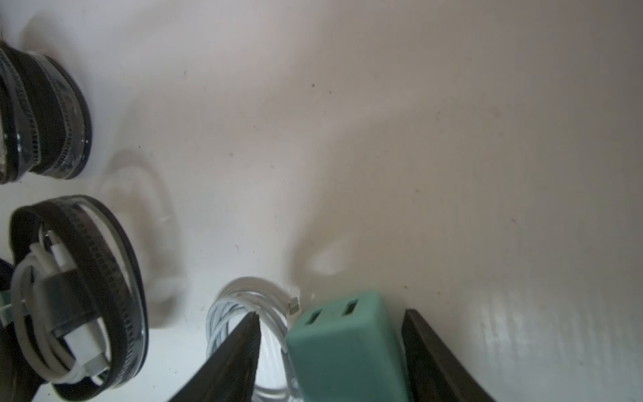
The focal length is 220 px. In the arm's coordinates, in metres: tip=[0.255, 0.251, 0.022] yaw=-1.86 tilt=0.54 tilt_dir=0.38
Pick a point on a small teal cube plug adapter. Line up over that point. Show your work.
Small teal cube plug adapter: at (345, 348)
Where the gripper would land: (328, 325)
Gap right in the image: about 0.012 m
Gap up in the image: about 0.004 m
Image right, in the arm's axes = (cos(yaw), sin(yaw)) = (cos(-1.86), sin(-1.86)) = (-0.285, -0.958)
Image up, in the arm's axes = (-sin(yaw), cos(yaw)) = (0.958, -0.285)
Move = gap right * image right + gap up * image up = 0.012 * (-0.285, -0.958) + 0.004 * (0.958, -0.285) = (0.000, -0.013) m
New position = tip + move = (0.255, 0.251) + (0.000, -0.013) = (0.255, 0.238) m
Distance to move = sqrt(0.000^2 + (-0.013)^2) = 0.013 m
Lined up to begin with (within 0.02 m)? 0.013 < 0.02, so yes
